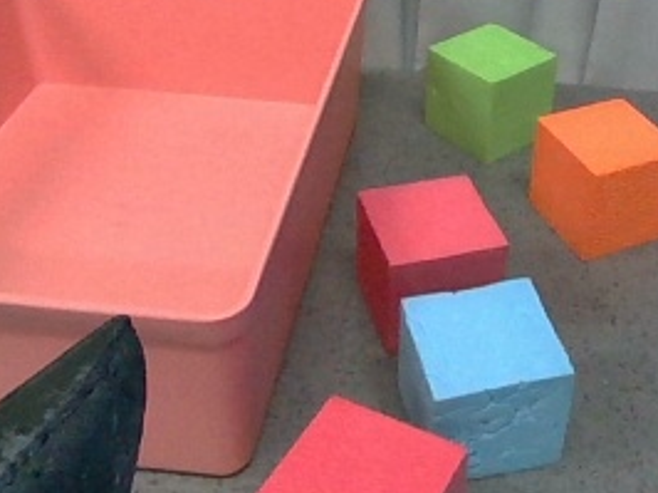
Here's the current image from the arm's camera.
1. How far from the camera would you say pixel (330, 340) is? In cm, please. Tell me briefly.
Around 50.4 centimetres.
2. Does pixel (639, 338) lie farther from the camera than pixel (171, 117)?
No.
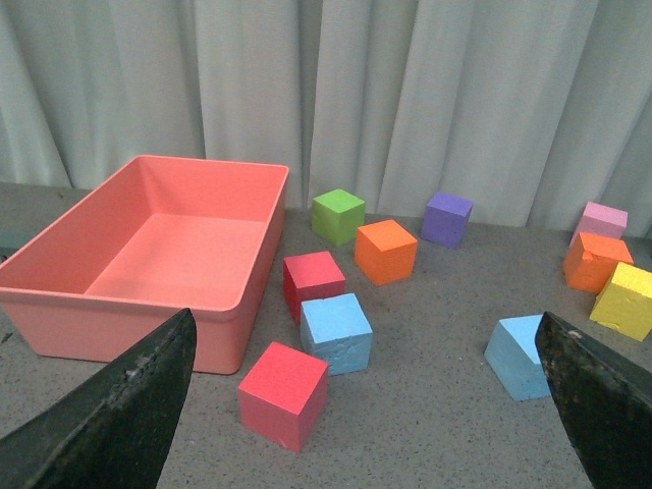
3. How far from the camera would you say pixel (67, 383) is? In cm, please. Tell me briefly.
Around 40.3 centimetres.
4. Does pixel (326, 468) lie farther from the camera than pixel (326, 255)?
No.
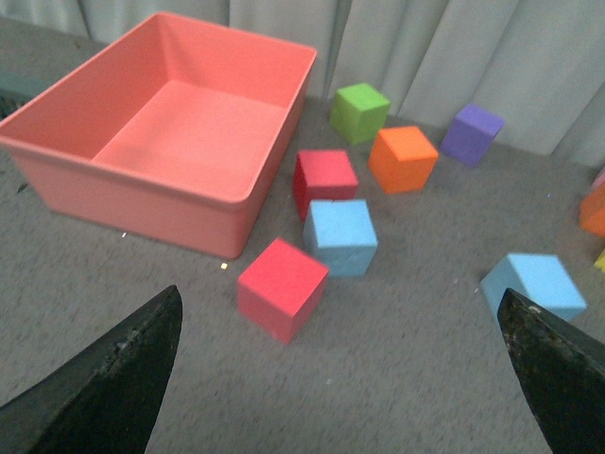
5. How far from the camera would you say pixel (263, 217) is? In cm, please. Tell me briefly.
Around 44.9 centimetres.
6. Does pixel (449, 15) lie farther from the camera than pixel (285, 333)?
Yes.
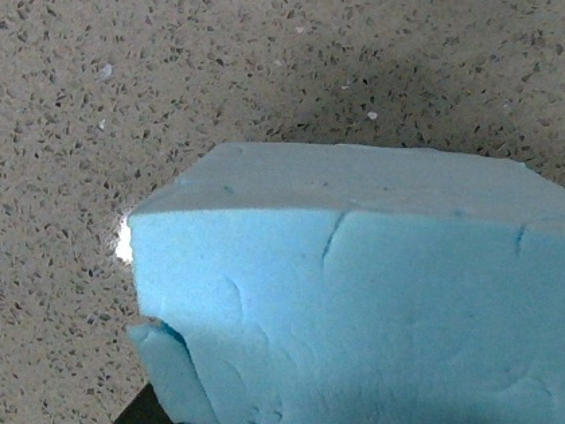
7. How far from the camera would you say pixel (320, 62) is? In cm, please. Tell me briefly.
Around 18.2 centimetres.
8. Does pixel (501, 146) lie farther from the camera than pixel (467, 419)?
Yes.
